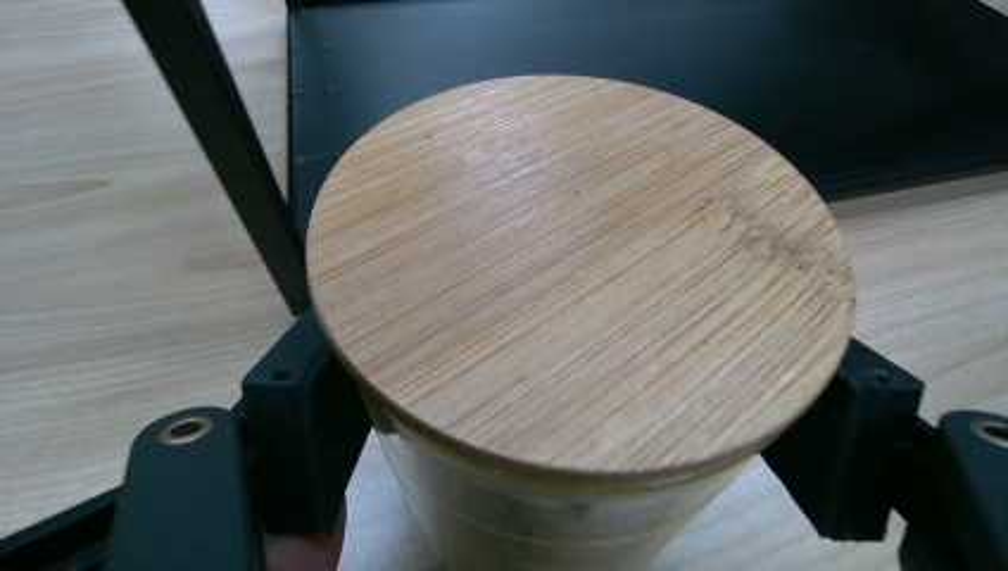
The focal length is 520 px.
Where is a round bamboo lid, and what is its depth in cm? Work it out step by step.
Pixel: (583, 279)
Edges: (307, 252), (851, 304)
Apparent size = √((851 - 307)² + (304 - 252)²) = 546 px
Actual size ≈ 6.6 cm
Distance = focal length · actual size / apparent size = 520 · 6.6 / 546 = 6.3 cm
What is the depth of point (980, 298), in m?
0.182
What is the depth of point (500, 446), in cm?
4.9
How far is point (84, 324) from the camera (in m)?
0.163
